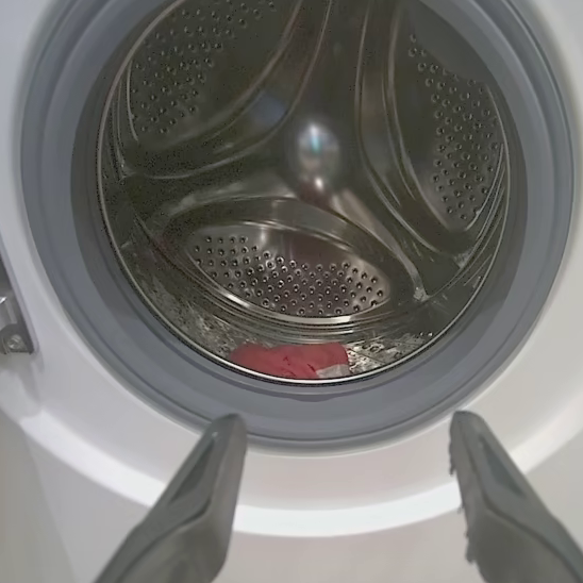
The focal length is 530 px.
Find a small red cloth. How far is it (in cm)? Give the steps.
Position in the image: (310, 361)
Edge pixels: (233, 362), (348, 360)
Size in pixels = √((348 - 233)² + (362 - 360)²) = 115 px
Physical size ≈ 9.1 cm
Depth = focal length × physical size / size in pixels = 530 × 9.1 / 115 = 41.9 cm
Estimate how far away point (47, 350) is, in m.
0.361
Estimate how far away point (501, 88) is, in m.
0.283
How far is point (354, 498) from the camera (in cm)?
45.4
